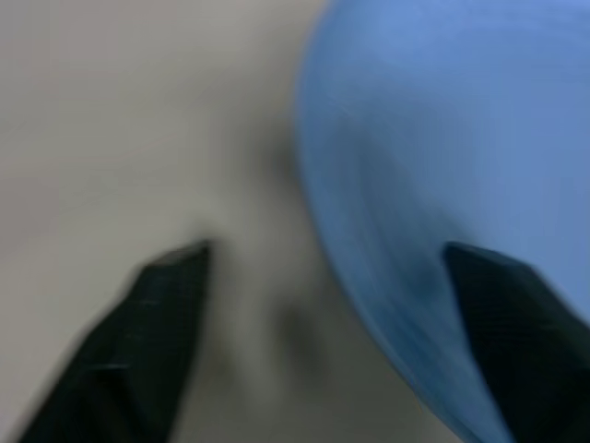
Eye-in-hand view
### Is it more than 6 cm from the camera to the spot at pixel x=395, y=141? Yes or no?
yes

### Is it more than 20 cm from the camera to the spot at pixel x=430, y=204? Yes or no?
no

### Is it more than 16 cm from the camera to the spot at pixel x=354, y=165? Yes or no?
no

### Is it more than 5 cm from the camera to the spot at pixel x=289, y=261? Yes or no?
yes

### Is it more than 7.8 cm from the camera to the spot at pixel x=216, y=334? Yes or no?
yes

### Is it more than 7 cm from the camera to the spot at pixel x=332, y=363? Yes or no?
yes

